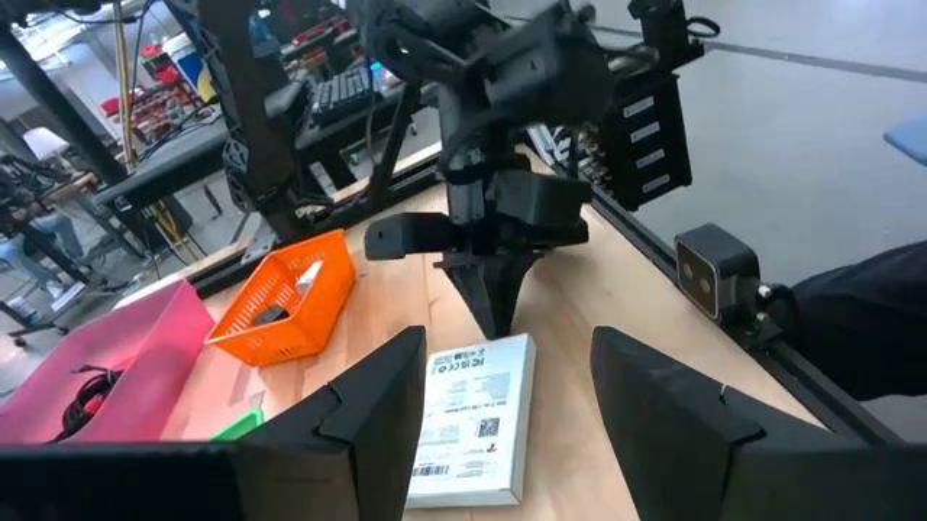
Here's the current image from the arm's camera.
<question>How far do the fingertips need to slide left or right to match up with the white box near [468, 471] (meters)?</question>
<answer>left by 0.010m</answer>
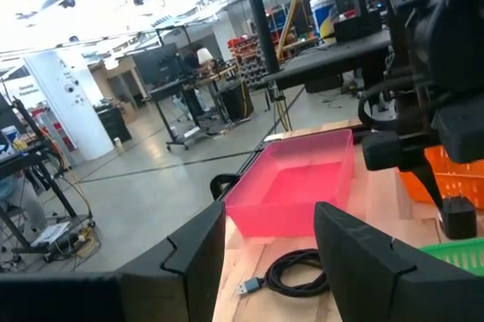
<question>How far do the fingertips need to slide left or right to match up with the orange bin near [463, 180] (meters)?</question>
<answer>right by 0.261m</answer>
